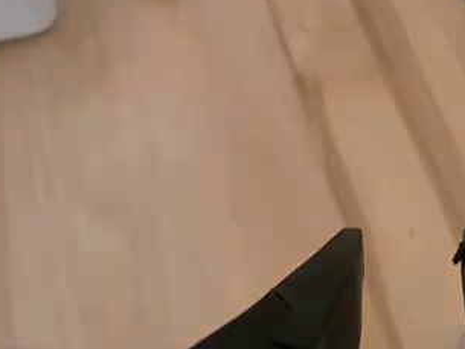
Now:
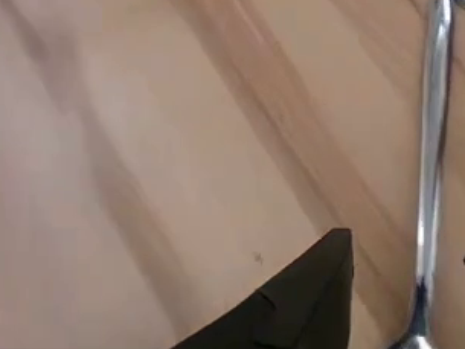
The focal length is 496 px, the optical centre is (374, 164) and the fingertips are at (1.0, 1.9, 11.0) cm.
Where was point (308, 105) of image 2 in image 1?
[455, 157]
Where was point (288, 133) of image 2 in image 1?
[443, 172]
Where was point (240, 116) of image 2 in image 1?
[414, 155]
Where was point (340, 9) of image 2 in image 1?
out of view
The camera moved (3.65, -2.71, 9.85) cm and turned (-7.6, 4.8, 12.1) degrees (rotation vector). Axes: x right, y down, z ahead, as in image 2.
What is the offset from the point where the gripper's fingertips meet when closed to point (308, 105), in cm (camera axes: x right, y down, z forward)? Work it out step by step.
Same point in image 1: (455, 157)
Lens distortion: small
Corrected for the turn = (455, 157) rotated by (7.6, -4.8, -12.1) degrees = (404, 79)
Disparity in x = 404 − 308 = 96 px
Pixels from centre = 404 − 374 = 30 px
Depth = (focal length × move right − pixels from centre × move ahead) ÷ disparity = (496 × 3.65 − 30 × 9.85) ÷ 96 = (1810.4 − 295.5) ÷ 96 = 1514.9 ÷ 96 = 15.8 cm
Right of the camera = (x − centre x) × depth ÷ focal length = (308 − 374) × 15.8 ÷ 496 = -2.1 cm
Down from the camera = (y − centre y) × depth ÷ focal length = (105 − 164) × 15.8 ÷ 496 = -1.9 cm
Offset = (right, down, depth) − fingertips = (-2.1, -1.9, 15.8) − (1.0, 1.9, 11.0) = (-3.1, -3.8, 4.8) cm
Between the fingers? no
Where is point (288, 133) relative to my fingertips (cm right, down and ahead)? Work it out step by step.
Same point in image 1: (443, 172)
Lens distortion: small
Corrected for the turn = (443, 172) rotated by (7.6, -4.8, -12.1) degrees = (395, 96)
Disparity in x = 395 − 288 = 107 px
Pixels from centre = 395 − 374 = 21 px
Depth = (focal length × move right − pixels from centre × move ahead) ÷ disparity = (496 × 3.65 − 21 × 9.85) ÷ 107 = (1810.4 − 206.85) ÷ 107 = 1603.55 ÷ 107 = 15.0 cm
Right of the camera = (x − centre x) × depth ÷ focal length = (288 − 374) × 15.0 ÷ 496 = -2.6 cm
Down from the camera = (y − centre y) × depth ÷ focal length = (133 − 164) × 15.0 ÷ 496 = -0.9 cm
Offset = (right, down, depth) − fingertips = (-2.6, -0.9, 15.0) − (1.0, 1.9, 11.0) = (-3.6, -2.8, 4.0) cm
Between the fingers? no
